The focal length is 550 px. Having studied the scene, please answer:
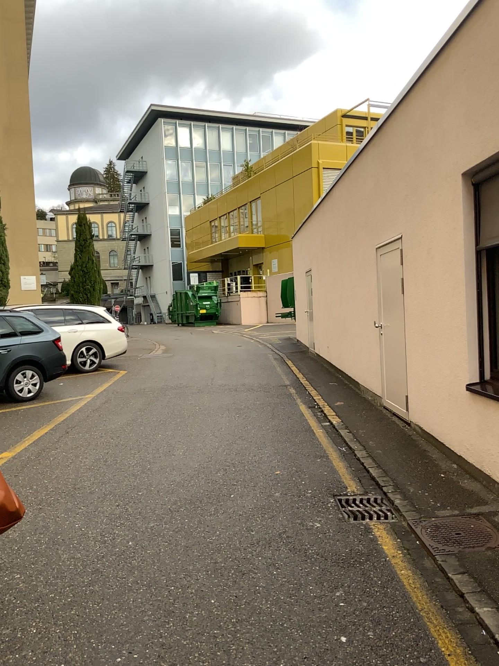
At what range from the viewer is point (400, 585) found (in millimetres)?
3006

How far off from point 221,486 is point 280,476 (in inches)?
21.7

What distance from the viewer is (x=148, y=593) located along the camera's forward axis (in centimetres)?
295

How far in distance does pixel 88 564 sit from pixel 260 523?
46.2 inches

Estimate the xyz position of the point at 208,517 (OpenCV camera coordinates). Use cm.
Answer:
(-29, 136, 393)

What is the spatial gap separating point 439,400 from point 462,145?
2.18 meters

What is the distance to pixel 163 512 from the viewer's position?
13.2 feet

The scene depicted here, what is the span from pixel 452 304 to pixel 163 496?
2827 millimetres

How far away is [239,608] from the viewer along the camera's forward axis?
281 cm

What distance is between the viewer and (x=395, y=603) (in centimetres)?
284

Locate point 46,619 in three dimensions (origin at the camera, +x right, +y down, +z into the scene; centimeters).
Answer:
(-100, 146, 274)

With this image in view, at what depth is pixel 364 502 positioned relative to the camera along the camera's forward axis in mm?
4160

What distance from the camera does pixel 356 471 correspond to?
484 cm

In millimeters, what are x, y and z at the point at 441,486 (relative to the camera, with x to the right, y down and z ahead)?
(1515, 1258, 4328)

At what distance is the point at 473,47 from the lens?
4043mm

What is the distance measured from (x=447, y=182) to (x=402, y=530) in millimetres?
2819

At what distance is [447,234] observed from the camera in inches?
183
